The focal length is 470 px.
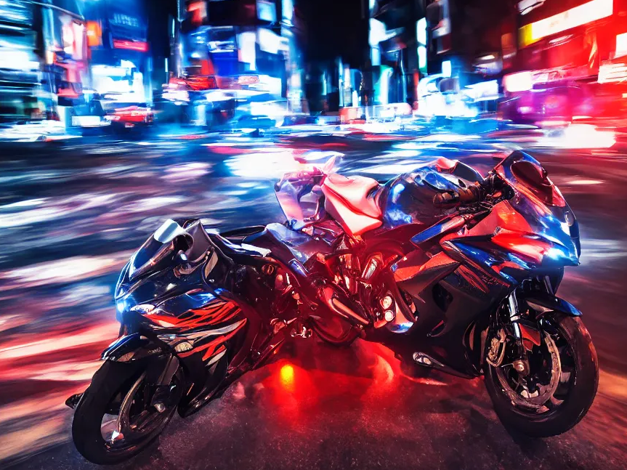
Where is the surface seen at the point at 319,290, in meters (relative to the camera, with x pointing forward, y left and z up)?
(2.64, -0.03, -0.31)

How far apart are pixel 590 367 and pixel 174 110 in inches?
1323

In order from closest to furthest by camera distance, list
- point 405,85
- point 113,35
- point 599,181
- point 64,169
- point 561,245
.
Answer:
point 561,245, point 599,181, point 64,169, point 405,85, point 113,35

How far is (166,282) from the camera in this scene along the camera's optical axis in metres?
2.15

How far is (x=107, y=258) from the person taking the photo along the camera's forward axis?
509 centimetres

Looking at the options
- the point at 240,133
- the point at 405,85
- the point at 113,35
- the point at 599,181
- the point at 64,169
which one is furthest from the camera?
the point at 113,35

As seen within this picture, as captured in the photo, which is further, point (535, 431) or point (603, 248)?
point (603, 248)

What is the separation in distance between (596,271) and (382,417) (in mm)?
2947

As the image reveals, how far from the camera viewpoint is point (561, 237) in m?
2.00

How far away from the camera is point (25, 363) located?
10.1 ft

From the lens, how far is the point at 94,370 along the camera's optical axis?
9.64 ft

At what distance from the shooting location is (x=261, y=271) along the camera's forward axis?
8.31 feet

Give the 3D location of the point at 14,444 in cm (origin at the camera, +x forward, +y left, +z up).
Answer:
(231, 146, -102)

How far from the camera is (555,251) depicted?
1.98 meters

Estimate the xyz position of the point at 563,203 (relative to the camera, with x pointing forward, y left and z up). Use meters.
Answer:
(2.17, -1.15, 0.15)

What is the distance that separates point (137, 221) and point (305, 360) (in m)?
4.39

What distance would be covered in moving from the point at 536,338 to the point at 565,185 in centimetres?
644

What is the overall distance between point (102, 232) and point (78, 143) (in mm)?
16174

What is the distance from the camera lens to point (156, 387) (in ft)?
7.01

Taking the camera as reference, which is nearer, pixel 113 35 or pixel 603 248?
pixel 603 248

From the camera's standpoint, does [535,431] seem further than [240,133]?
No

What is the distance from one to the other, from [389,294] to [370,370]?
2.05 feet

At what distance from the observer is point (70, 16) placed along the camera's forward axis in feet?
136
